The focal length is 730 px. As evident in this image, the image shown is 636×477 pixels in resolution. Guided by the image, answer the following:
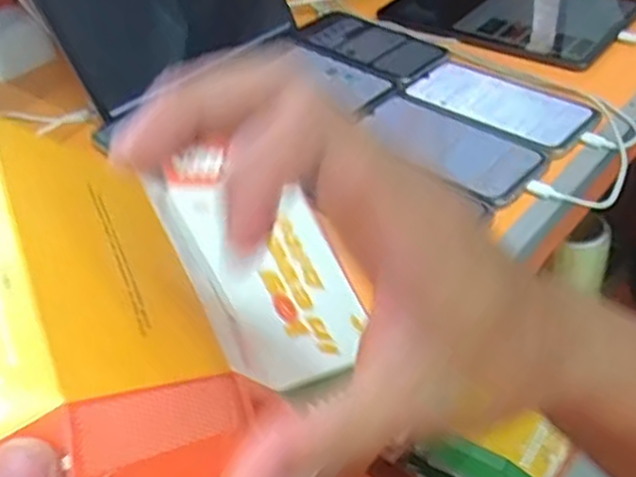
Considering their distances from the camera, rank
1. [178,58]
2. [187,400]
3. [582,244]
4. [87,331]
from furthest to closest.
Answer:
[582,244]
[178,58]
[187,400]
[87,331]

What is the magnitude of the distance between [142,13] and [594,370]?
24.42 inches

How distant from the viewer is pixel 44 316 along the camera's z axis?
8.09 inches

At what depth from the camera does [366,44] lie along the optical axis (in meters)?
0.77

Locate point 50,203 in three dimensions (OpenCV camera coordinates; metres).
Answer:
(-0.082, -0.011, 0.227)

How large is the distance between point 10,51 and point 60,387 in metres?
0.69

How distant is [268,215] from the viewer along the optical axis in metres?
0.19

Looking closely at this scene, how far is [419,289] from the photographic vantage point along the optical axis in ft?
0.62

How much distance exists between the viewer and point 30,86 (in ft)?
2.65

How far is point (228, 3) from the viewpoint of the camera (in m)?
0.77

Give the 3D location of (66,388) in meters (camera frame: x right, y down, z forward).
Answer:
(-0.068, 0.041, 0.201)

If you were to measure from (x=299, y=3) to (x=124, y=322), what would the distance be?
0.69m

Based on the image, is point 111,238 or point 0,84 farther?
point 0,84

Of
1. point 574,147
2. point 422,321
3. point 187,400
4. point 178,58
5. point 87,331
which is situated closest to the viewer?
point 422,321

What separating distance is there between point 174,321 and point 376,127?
0.42 meters

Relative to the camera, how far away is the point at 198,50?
0.76 m

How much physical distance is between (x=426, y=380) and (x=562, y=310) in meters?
0.06

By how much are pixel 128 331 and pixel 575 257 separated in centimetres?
90.9

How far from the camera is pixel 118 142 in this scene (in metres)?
0.19

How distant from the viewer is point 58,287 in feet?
0.70

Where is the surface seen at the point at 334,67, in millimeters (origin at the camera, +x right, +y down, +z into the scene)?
(16, -169, 726)

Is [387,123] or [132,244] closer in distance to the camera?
[132,244]

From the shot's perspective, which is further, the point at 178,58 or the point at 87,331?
the point at 178,58
